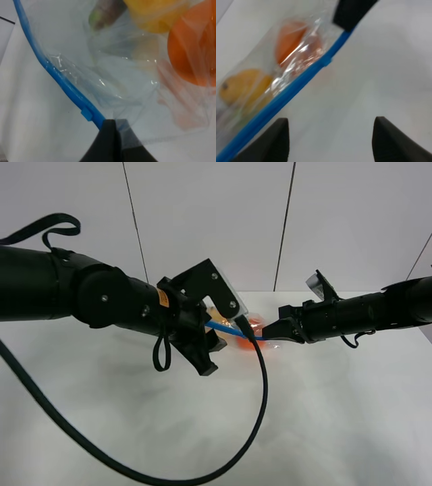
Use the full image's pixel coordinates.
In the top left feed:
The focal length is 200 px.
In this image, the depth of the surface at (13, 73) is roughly 59.2 cm.
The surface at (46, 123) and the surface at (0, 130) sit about 23.1 cm from each other.
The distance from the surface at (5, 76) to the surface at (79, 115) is 38.9 cm.
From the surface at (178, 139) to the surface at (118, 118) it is 8.3 cm.
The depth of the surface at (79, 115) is 35.2 cm.
